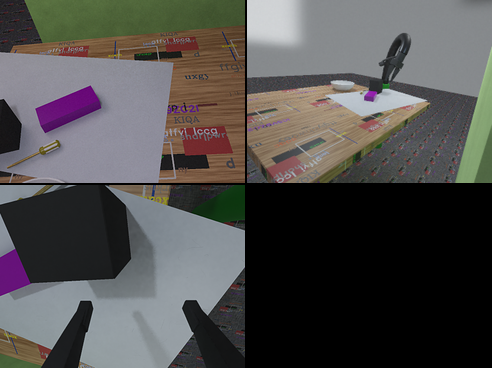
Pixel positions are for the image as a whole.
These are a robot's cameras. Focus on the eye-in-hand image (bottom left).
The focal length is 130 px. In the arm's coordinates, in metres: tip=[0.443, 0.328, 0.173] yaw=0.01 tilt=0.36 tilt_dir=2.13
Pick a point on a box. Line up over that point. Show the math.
Box: pixel (69, 234)
Spot straight below the gripper: (143, 277)
Gap right in the picture ~ -0.053 m
Gap up in the picture ~ 0.063 m
Picture right, in the arm's axes = (cos(yaw), sin(yaw)) = (cos(0.01), sin(0.01)) = (1.000, 0.010)
Picture up, in the arm's axes = (-sin(yaw), cos(yaw)) = (-0.010, 1.000)
Move = gap right * picture right + gap up * picture up = -0.053 * (1.000, 0.010) + 0.063 * (-0.010, 1.000) = (-0.054, 0.062) m
Target = tip + move = (0.443, 0.328) + (-0.054, 0.062) = (0.389, 0.390) m
Length of the move = sqrt((-0.054)**2 + 0.062**2) = 0.082 m
Lined up before the move (within 0.02 m)? 0.082 >= 0.02, so no
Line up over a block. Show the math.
Block: pixel (5, 274)
Spot straight below the gripper: (143, 277)
Gap right in the picture ~ -0.225 m
Gap up in the picture ~ 0.001 m
Picture right, in the arm's axes = (cos(yaw), sin(yaw)) = (cos(0.01), sin(0.01)) = (1.000, 0.010)
Picture up, in the arm's axes = (-sin(yaw), cos(yaw)) = (-0.010, 1.000)
Move = gap right * picture right + gap up * picture up = -0.225 * (1.000, 0.010) + 0.001 * (-0.010, 1.000) = (-0.225, -0.001) m
Target = tip + move = (0.443, 0.328) + (-0.225, -0.001) = (0.218, 0.327) m
Length of the move = sqrt((-0.225)**2 + (-0.001)**2) = 0.225 m
Lined up before the move (within 0.02 m)? 0.225 >= 0.02, so no
